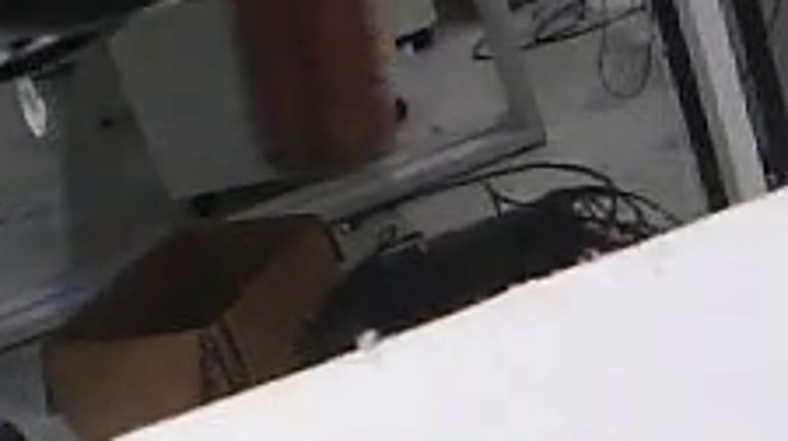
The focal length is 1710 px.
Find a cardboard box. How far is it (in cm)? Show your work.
Location: (169, 362)
Edge pixels: (42, 372), (338, 263)
Span in pixels = sqrt((338 - 42)^2 + (372 - 263)^2) = 315 px
Real span: about 41.5 cm
Distance = focal length * real span / span in pixels = 1710 * 41.5 / 315 = 225.3 cm
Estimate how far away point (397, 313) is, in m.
2.061
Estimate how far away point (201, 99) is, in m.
3.110
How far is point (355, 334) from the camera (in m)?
2.065
